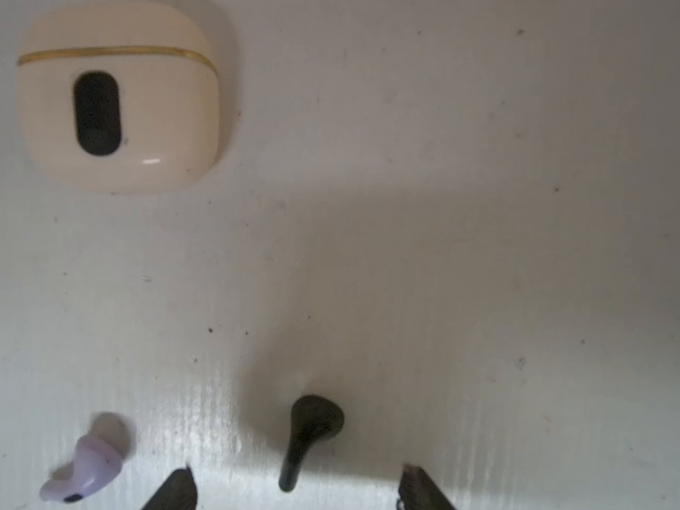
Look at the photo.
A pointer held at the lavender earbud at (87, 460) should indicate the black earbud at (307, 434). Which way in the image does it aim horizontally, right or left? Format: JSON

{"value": "right"}

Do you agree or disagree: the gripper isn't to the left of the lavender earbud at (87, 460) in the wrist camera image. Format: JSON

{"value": "agree"}

